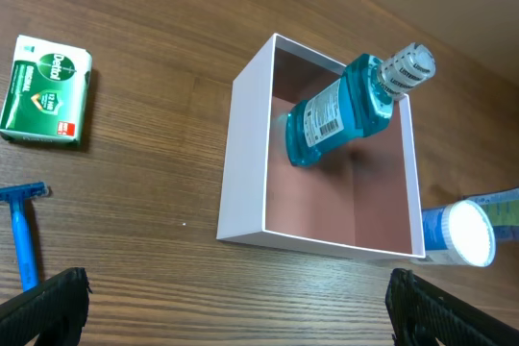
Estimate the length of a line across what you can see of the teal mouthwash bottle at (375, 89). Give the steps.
Actual span: about 17.6 cm
Opposite edges: (289, 156), (427, 50)
Apparent span = sqrt((427 - 289)^2 + (156 - 50)^2) = 174 px
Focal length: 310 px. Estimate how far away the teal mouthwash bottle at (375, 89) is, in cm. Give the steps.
Distance from the camera = focal length * actual span / apparent span = 310 * 17.6 / 174 = 31.4 cm
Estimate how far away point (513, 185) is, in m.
0.618
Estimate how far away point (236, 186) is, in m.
0.293
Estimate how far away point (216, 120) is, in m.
0.351
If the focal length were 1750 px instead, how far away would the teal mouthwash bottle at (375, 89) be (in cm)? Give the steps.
Distance from the camera = focal length * actual span / apparent span = 1750 * 17.6 / 174 = 177.0 cm
